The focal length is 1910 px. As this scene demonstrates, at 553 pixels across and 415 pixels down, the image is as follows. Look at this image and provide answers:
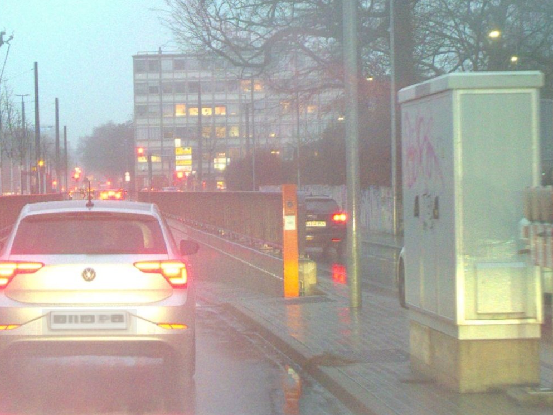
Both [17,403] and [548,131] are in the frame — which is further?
[17,403]

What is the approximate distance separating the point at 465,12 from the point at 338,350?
6402 mm

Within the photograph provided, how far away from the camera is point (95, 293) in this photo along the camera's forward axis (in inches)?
563

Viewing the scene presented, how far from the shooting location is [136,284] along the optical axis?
47.1ft

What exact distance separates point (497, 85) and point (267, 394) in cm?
307

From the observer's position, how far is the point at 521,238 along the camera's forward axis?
42.2 ft

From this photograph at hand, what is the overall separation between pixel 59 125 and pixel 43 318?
4.74 feet

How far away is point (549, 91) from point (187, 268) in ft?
10.6

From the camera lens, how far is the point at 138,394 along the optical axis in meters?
14.3

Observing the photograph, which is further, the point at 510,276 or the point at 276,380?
the point at 276,380

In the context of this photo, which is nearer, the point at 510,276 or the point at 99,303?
the point at 510,276

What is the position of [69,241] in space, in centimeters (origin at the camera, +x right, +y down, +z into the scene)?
(-156, 26, 1435)

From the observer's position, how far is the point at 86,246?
14.3m

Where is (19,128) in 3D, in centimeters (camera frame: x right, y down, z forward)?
(-189, -58, 1402)

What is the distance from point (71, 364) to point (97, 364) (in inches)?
7.7

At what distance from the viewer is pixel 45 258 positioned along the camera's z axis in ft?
47.2

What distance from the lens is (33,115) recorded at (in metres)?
14.2

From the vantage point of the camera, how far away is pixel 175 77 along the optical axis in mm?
14368

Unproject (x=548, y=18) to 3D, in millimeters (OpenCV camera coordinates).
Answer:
(1561, -1076, 11069)

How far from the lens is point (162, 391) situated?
14.4m

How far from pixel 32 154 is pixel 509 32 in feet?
12.3
